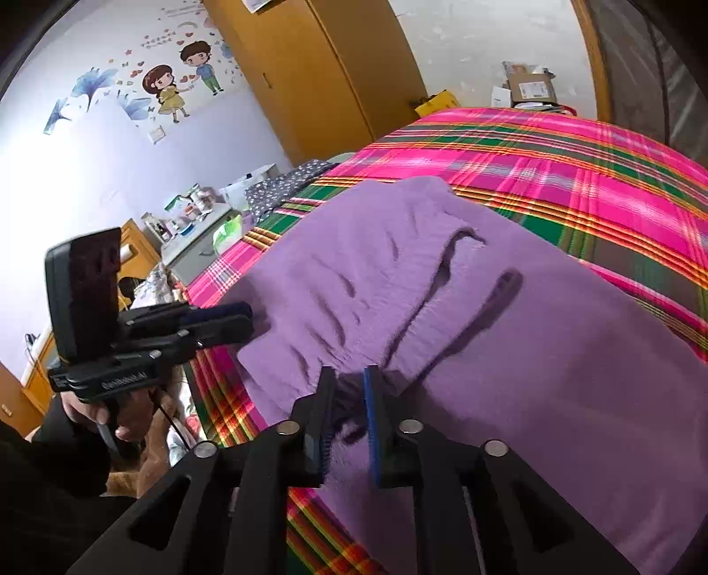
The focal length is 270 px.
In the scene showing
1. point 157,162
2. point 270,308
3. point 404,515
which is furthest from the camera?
point 157,162

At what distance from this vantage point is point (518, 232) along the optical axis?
0.15 meters

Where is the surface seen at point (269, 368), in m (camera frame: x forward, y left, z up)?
(0.156, 0.051, -0.039)

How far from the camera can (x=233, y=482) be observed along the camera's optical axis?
0.202 feet

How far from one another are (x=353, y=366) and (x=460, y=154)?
0.33 m

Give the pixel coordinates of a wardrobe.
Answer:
(310, 67)

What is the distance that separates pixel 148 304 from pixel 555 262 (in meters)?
1.28

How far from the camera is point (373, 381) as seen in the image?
0.11 metres

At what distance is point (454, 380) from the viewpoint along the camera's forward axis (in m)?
0.12

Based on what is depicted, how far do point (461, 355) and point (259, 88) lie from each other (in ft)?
5.53

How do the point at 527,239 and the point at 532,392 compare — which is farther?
the point at 527,239

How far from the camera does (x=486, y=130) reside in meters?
0.35

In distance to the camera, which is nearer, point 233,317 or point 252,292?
point 233,317

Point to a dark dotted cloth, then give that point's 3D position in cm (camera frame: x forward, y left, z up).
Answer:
(283, 182), at (66.9, 18.7, 32.7)

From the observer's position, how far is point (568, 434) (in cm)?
7.9

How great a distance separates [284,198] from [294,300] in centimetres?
44.0

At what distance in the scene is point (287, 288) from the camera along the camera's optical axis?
19.9 centimetres

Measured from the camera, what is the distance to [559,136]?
270 mm

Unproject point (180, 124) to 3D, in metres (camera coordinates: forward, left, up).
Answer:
(1.090, 1.008, 1.042)

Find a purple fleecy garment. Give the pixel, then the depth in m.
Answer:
(531,353), 0.110 m
